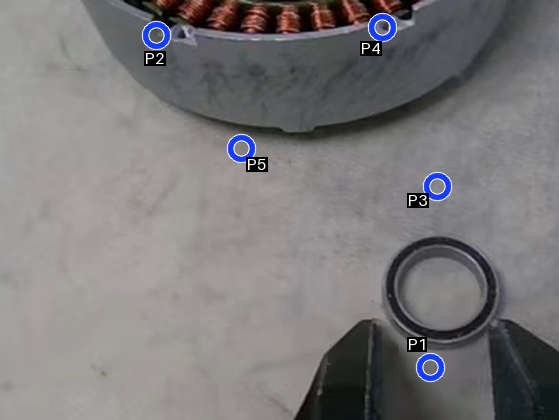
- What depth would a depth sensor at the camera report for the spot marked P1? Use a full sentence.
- Measured from the camera, the spot marked P1 is 10.5 cm away.
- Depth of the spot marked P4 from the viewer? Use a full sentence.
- The camera sees the spot marked P4 at a depth of 10.8 cm.
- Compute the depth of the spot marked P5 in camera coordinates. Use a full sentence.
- The camera depth at the spot marked P5 is 13.1 cm.
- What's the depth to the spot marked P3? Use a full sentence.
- From the look of it, the spot marked P3 is 12.1 cm from the camera.
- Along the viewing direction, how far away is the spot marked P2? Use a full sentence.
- Along the camera's viewing axis, the spot marked P2 is 11.3 cm out.
